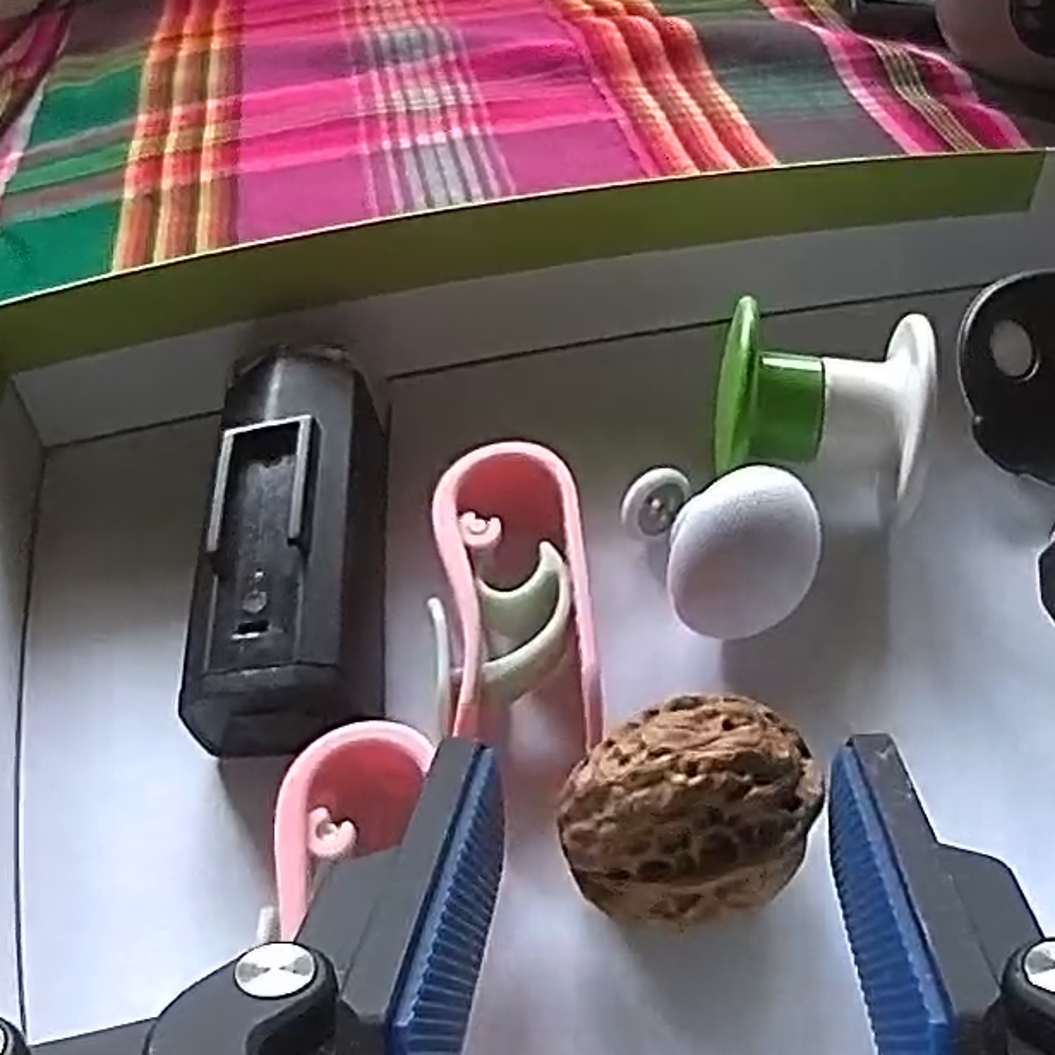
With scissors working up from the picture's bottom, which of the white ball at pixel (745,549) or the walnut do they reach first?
The walnut.

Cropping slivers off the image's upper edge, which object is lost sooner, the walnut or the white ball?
The white ball.

